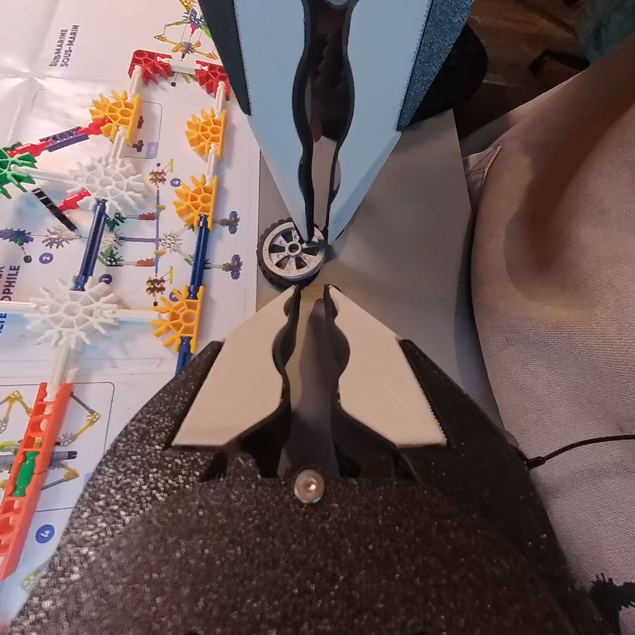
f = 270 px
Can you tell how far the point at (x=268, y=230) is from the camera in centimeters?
17
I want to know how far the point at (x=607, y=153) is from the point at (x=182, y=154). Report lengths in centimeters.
23
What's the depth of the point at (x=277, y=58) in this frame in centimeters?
10
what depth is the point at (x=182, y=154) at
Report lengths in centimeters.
18
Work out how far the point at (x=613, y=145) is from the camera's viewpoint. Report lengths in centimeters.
13
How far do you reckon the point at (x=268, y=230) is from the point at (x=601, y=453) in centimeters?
20
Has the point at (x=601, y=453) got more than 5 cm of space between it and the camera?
Yes
